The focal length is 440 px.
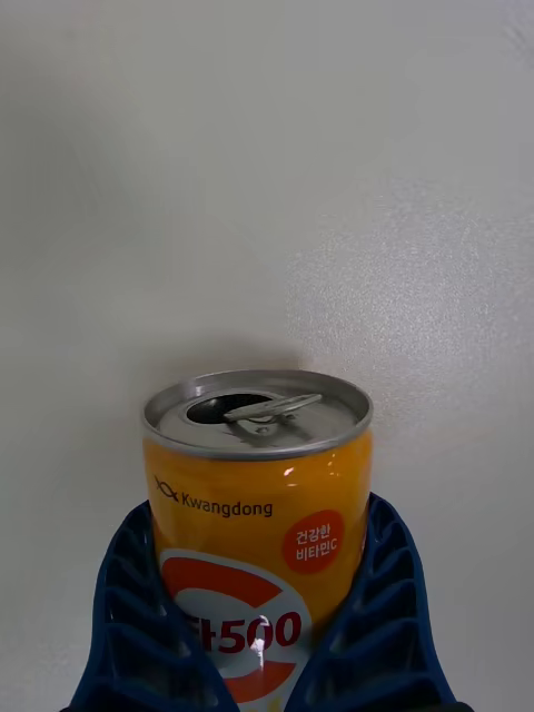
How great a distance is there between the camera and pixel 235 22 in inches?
4.60

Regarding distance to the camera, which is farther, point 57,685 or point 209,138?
point 57,685

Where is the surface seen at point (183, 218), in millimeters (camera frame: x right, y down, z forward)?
(-24, -41, 128)

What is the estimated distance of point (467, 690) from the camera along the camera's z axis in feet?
0.490

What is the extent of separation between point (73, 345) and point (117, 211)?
4.2cm

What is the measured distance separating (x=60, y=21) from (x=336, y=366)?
0.404 feet

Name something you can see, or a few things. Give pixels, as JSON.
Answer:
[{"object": "can", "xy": [258, 501]}]

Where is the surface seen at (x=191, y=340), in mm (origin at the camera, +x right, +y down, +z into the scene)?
(-22, -5, 134)

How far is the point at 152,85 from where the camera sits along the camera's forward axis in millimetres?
121

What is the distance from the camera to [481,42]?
11.9 cm

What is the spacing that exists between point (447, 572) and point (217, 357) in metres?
0.102

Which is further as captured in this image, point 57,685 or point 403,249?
point 57,685

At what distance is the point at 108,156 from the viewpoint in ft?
0.412

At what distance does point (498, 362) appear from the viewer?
130mm

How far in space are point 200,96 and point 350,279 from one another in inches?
2.64

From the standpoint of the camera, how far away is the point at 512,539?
0.138 meters

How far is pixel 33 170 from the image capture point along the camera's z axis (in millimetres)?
126

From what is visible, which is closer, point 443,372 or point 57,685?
point 443,372
